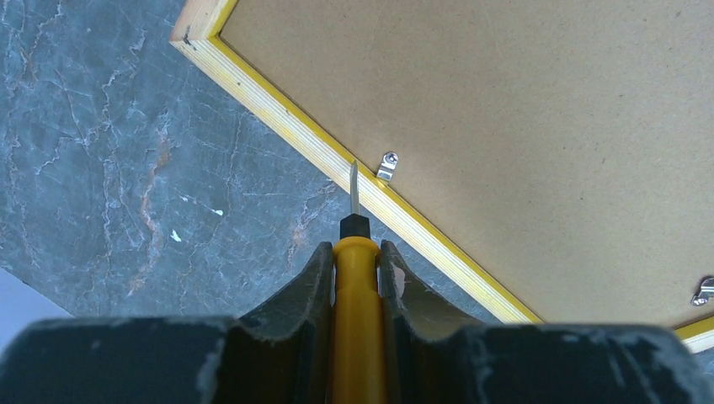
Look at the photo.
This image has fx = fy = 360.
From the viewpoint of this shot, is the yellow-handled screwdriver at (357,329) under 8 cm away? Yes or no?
no
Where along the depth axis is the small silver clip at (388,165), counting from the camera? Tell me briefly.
Looks like 19.8 cm.
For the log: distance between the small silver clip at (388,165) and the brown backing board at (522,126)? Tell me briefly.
I get 6.9 cm.
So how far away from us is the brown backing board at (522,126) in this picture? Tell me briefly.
It's roughly 17.6 cm from the lens.
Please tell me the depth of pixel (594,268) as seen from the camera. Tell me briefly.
Roughly 21.2 cm from the viewpoint.
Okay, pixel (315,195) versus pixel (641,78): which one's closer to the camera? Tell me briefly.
That would be pixel (641,78).
